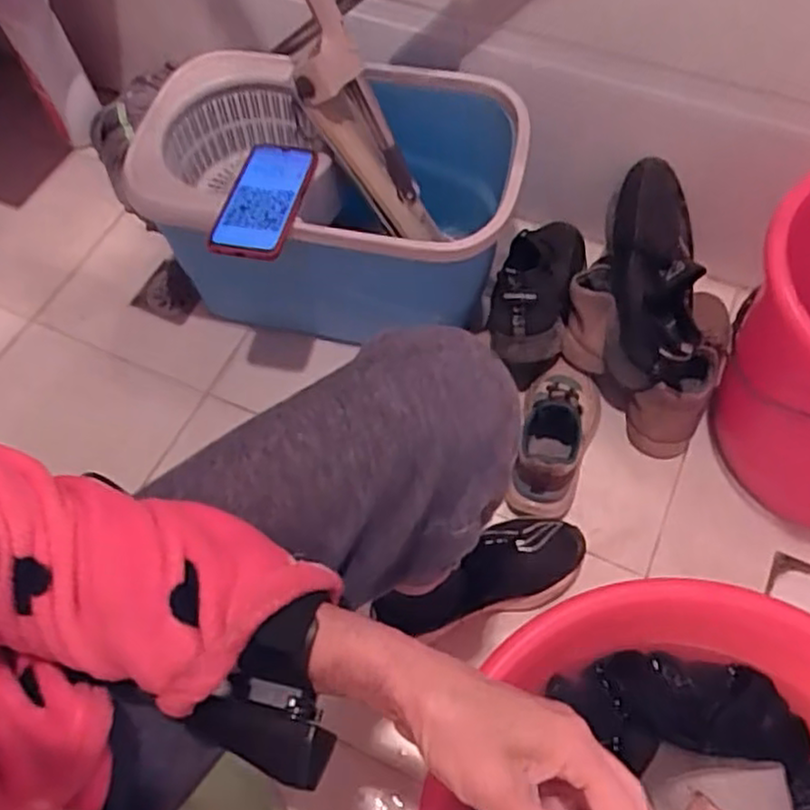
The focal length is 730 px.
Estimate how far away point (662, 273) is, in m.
0.840
